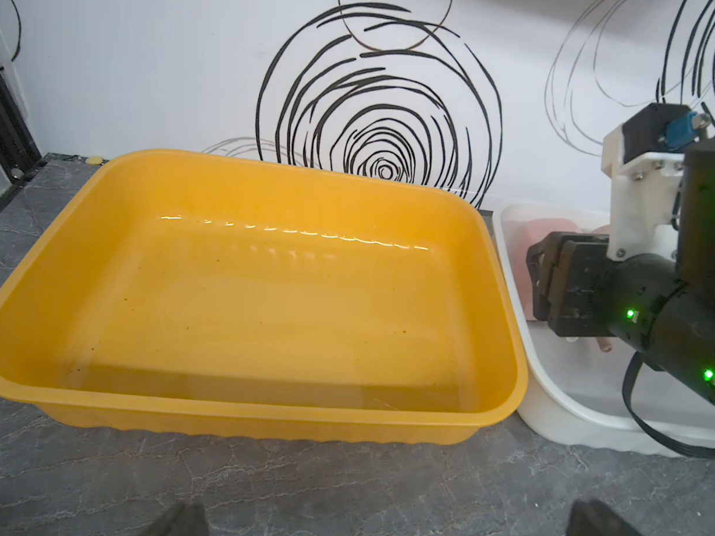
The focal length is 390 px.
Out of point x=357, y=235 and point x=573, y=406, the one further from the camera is point x=357, y=235.
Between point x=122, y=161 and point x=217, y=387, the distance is 21.1 cm.
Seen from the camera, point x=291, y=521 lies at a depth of 25.1 cm.
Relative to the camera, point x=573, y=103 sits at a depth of 47.8 cm.
